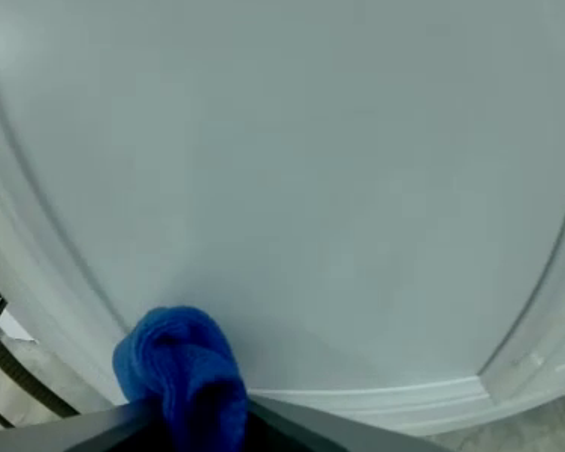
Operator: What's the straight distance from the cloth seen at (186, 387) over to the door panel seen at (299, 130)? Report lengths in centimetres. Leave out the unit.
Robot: 8.6
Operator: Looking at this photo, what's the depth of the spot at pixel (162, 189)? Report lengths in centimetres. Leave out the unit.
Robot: 5.9
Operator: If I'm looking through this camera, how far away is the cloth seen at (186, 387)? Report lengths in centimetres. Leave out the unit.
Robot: 6.2
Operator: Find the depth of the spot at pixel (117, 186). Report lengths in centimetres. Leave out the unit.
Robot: 5.7
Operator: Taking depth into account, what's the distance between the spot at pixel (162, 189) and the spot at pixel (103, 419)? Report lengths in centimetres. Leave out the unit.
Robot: 7.9
